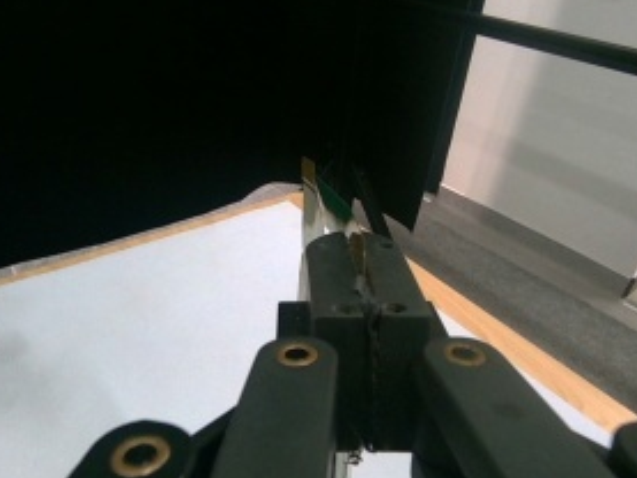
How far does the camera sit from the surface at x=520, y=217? Measured from the camera, the surface at x=520, y=217 is 70.1 inches away.
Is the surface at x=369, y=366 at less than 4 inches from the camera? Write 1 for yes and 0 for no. 1
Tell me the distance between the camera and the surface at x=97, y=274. The estimated depth of the surface at x=97, y=274 from the camera is 20.2 inches.
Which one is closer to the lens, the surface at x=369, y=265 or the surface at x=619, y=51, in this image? Weighing the surface at x=369, y=265 against the surface at x=619, y=51 for camera distance, the nearer is the surface at x=369, y=265.
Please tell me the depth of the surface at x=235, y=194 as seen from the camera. The z-distance from the camera to the surface at x=235, y=194 is 59.1 inches.
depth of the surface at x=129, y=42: The surface at x=129, y=42 has a depth from the camera of 42.5 inches.
